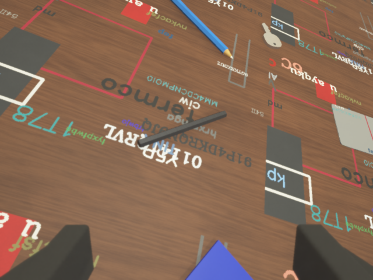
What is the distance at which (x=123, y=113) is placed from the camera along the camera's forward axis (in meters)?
0.173

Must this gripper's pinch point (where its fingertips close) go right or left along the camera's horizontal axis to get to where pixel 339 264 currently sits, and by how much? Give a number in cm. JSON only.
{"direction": "right", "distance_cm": 4.1}

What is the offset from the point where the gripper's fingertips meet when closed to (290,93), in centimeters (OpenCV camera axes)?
(10.9, -9.0, 15.7)

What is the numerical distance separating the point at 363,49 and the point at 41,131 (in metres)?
0.435

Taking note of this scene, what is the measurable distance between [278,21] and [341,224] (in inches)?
10.28

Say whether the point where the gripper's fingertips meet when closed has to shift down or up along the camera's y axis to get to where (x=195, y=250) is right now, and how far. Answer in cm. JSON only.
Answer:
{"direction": "down", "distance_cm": 2.8}

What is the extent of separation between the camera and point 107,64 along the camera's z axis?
18.9 centimetres

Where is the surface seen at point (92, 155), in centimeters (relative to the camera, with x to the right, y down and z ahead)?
(-6.2, 1.0, 15.1)

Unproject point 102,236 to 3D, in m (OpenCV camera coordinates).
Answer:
(-0.048, 0.055, 0.131)

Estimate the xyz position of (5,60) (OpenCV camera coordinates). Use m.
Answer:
(-0.130, -0.057, 0.164)

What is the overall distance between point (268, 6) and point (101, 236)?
0.350 meters

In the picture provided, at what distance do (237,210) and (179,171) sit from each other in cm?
5.0

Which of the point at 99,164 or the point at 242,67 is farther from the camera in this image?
the point at 242,67

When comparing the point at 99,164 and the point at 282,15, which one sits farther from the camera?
the point at 282,15

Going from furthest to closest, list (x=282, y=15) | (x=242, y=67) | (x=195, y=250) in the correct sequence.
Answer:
(x=282, y=15) → (x=242, y=67) → (x=195, y=250)

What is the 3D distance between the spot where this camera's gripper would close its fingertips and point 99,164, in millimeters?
89

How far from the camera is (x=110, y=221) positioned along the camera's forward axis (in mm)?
135

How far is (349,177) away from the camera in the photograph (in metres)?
0.211

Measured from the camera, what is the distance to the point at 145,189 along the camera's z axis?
15.1cm

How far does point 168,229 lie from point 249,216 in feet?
0.198

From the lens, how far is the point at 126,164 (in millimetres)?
155

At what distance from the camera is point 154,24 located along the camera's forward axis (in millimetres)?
231

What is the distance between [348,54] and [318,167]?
0.220 metres

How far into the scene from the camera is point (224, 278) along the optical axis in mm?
137

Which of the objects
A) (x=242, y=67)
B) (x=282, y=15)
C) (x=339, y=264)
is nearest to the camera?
(x=339, y=264)

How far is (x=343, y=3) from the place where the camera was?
41.5cm

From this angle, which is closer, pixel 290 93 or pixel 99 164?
pixel 99 164
